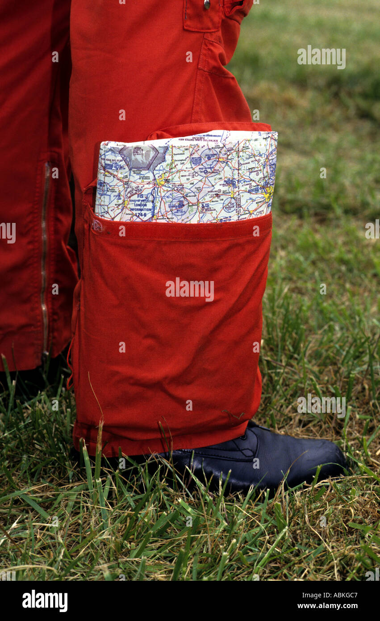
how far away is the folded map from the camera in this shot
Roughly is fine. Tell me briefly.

Roughly 91 cm from the viewpoint.

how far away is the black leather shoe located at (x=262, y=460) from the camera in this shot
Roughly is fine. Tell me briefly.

Roughly 103 cm from the viewpoint.

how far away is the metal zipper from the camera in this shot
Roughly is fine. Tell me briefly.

Roughly 108 cm from the viewpoint.

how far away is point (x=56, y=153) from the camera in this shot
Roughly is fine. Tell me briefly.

Roughly 104 cm from the viewpoint.

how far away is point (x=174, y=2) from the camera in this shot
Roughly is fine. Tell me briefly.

Roughly 88 cm from the viewpoint.

